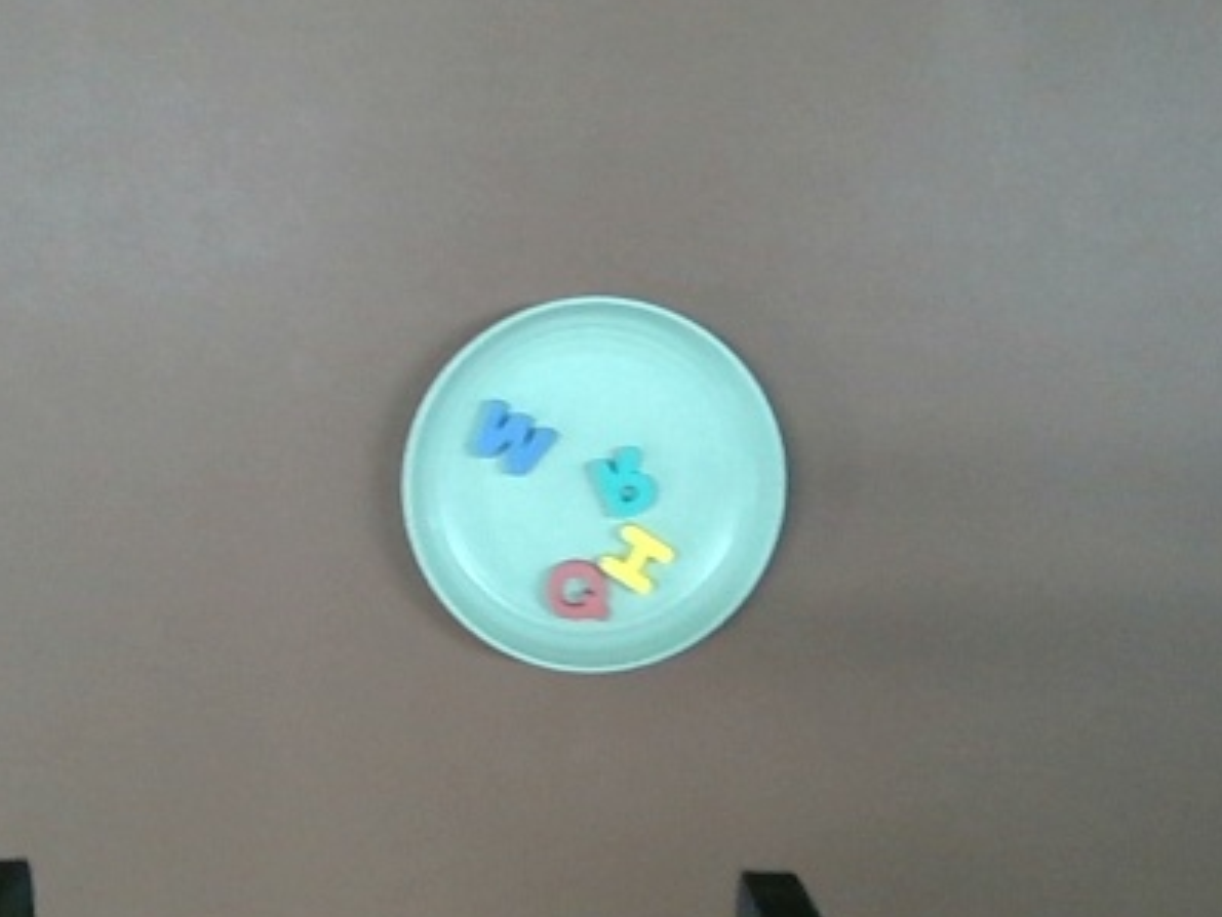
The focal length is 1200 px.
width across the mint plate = 20.1 centimeters.
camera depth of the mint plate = 63.7 centimeters.
